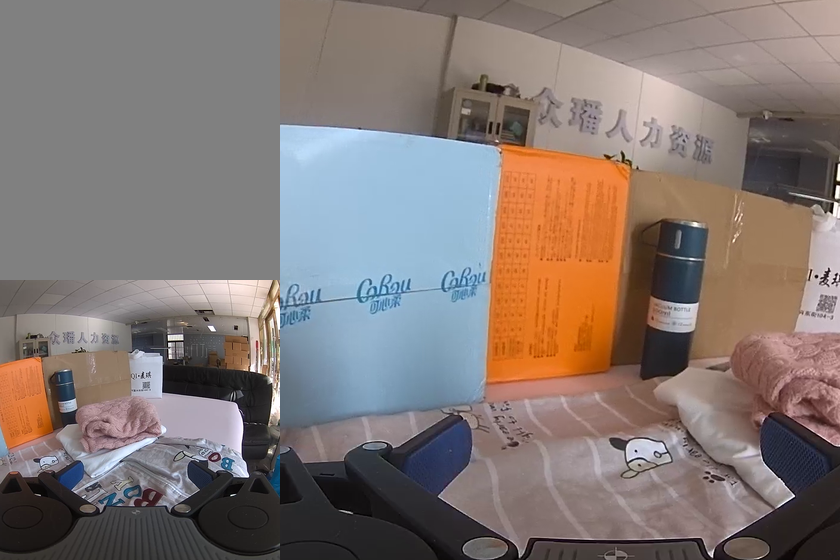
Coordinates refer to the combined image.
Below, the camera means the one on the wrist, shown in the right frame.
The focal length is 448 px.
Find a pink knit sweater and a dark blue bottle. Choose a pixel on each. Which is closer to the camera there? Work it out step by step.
Pink knit sweater: at (831, 383), depth ≈ 37.7 cm
Dark blue bottle: at (674, 298), depth ≈ 57.4 cm
Comparison: 37.7 < 57.4
Answer: pink knit sweater
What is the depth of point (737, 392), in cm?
45.4
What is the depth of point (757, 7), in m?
2.713
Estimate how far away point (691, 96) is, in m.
5.381
